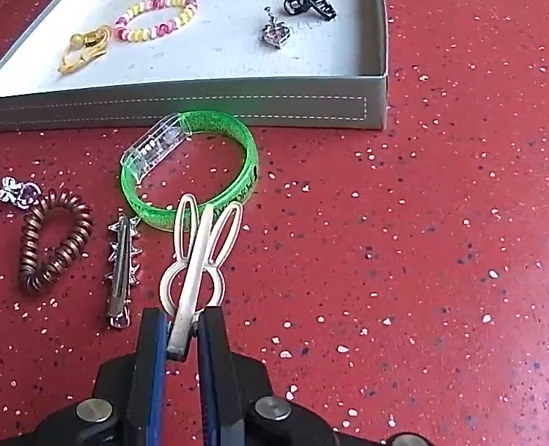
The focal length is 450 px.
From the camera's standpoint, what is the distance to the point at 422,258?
196mm

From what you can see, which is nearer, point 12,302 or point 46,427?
point 46,427

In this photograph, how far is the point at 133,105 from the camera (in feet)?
0.827

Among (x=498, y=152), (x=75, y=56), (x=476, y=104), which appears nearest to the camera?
(x=498, y=152)

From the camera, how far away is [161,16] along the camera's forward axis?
34.2 cm

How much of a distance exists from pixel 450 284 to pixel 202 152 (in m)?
0.150

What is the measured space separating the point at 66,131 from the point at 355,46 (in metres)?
0.205

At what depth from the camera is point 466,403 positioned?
0.157m

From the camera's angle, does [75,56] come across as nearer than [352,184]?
No

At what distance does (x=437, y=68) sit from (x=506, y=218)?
4.50 inches

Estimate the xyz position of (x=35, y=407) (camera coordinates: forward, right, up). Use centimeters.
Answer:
(17.5, -10.6, -8.8)

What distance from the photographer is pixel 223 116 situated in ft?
0.801

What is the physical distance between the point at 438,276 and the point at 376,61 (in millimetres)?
145

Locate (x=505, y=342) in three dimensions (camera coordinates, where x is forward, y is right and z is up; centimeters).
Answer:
(16.7, 9.9, -4.9)

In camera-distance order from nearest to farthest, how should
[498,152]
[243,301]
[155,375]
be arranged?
[155,375] < [243,301] < [498,152]

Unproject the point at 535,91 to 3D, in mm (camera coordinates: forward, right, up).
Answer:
(242, 169, 78)

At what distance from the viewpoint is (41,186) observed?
256mm

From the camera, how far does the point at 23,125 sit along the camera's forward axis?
284 millimetres

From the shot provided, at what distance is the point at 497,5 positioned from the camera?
0.980 ft

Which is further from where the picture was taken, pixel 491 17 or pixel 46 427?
pixel 491 17

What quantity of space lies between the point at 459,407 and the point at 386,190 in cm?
10.8

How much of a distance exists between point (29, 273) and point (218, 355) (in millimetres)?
162

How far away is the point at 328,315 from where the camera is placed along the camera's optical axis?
0.187 m
